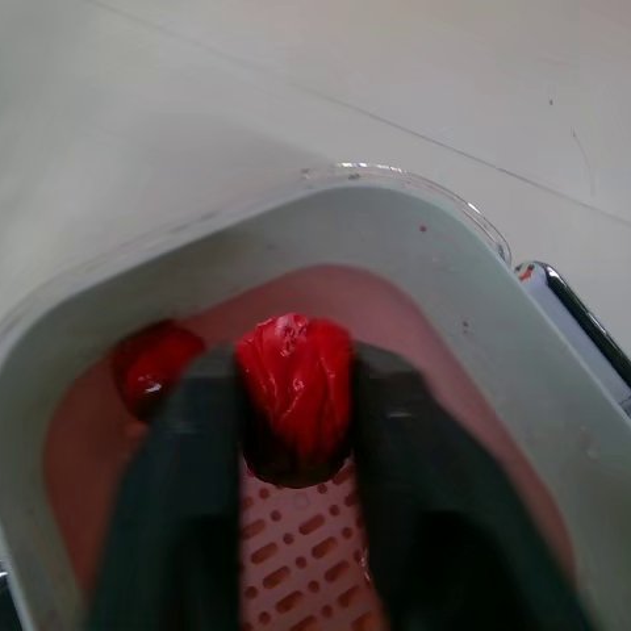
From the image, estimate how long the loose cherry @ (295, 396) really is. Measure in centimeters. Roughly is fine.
About 3 centimeters.
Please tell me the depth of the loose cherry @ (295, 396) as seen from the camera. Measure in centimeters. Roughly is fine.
About 8 centimeters.
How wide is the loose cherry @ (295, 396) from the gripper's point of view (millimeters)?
About 16 millimeters.
